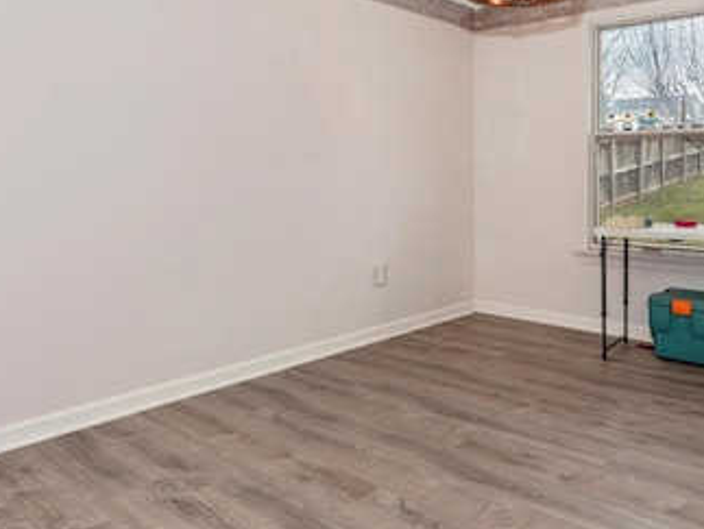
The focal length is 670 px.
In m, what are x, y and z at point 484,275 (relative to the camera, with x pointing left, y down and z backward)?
(-1.10, 0.06, -5.75)

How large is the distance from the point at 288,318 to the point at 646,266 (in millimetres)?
2591

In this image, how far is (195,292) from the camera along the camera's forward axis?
367 centimetres

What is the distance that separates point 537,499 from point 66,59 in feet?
8.91

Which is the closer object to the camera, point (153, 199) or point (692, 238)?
point (153, 199)

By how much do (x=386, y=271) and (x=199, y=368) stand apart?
1680mm

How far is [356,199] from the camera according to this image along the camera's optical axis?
4597 mm

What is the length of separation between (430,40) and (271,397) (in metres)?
2.97

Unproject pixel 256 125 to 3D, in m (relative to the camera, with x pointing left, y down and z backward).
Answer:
(0.57, -0.83, -3.85)

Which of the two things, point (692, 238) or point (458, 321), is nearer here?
point (692, 238)

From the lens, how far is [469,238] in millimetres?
5691

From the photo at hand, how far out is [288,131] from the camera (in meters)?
4.05

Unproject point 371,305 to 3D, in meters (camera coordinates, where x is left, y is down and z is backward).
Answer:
(-0.13, 0.27, -4.84)

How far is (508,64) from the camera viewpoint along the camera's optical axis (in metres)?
5.36

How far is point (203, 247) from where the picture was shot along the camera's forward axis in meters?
3.67

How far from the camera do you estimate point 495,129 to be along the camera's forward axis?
18.1ft

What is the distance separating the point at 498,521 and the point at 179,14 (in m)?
2.76

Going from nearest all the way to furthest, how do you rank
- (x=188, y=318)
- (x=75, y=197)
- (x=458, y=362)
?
(x=75, y=197), (x=188, y=318), (x=458, y=362)

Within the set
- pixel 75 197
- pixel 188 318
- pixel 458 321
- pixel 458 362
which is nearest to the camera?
pixel 75 197

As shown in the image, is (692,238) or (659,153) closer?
(692,238)

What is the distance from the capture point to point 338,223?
449cm

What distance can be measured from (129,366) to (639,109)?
392 centimetres

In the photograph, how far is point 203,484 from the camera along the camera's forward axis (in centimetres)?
273
